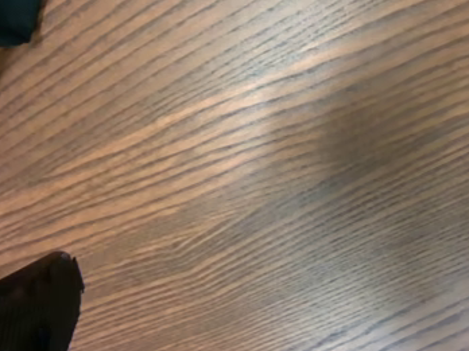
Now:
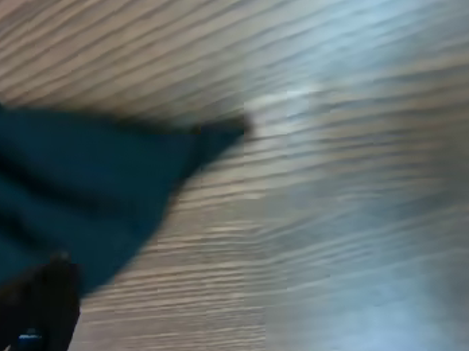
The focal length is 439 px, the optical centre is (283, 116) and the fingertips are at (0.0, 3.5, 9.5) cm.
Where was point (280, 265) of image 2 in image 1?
[206, 272]
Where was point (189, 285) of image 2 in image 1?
[124, 311]
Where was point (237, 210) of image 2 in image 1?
[158, 228]
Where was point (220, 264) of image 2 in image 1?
[150, 283]
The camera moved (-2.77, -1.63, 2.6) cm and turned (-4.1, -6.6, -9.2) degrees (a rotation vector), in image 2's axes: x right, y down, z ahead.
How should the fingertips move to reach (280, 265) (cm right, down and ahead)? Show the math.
Match in image 1: (206, 272)
Lens distortion: small
Without the rotation = (206, 272) rotated by (4.1, 6.6, 9.2) degrees = (238, 226)
Parallax in x = 238 - 280 = -42 px
Pixels from centre = 238 - 283 = -45 px
Depth = (focal length * move right - pixels from centre * move ahead) / parallax = (439 * (-2.77) - (-45) * 2.6) / (-42) = (-1216.03 - (-117)) / (-42) = -1099.03 / (-42) = 26.2 cm
Right of the camera = (x - centre x) * depth / focal length = (280 - 283) * 26.2 / 439 = -0.2 cm
Down from the camera = (y - centre y) * depth / focal length = (265 - 116) * 26.2 / 439 = 8.9 cm
Offset = (right, down, depth) - fingertips = (-0.2, 8.9, 26.2) - (0.0, 3.5, 9.5) = (-0.2, 5.4, 16.7) cm
Between the fingers? no
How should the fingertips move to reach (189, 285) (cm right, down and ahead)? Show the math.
Match in image 1: (124, 311)
Lens distortion: small
Without the rotation = (124, 311) rotated by (4.1, 6.6, 9.2) degrees = (158, 246)
Parallax in y = 246 - 285 = -39 px
Pixels from centre = 246 - 116 = 130 px
Depth = (focal length * move down - pixels from centre * move ahead) / parallax = (439 * (-1.63) - 130 * 2.6) / (-39) = (-715.57 - 338) / (-39) = -1053.57 / (-39) = 27.0 cm
Right of the camera ~ -5.8 cm
Down from the camera ~ 10.5 cm
Offset = (right, down, depth) - fingertips = (-5.8, 10.5, 27.0) - (0.0, 3.5, 9.5) = (-5.8, 7.0, 17.5) cm
Between the fingers? no
